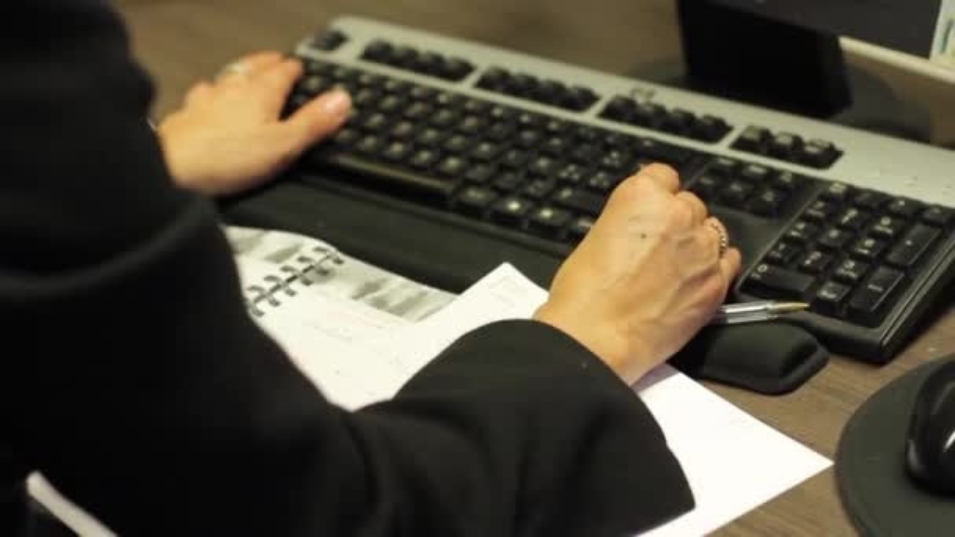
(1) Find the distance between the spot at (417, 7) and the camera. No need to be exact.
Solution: Around 5 ft.
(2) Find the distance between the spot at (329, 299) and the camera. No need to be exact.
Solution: Around 4 ft.
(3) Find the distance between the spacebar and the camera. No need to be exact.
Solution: Around 4 ft.
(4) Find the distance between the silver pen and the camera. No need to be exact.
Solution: Around 4 ft.
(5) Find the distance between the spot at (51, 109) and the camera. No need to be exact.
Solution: Around 3 ft.
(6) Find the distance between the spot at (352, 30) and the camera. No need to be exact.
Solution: Around 5 ft.
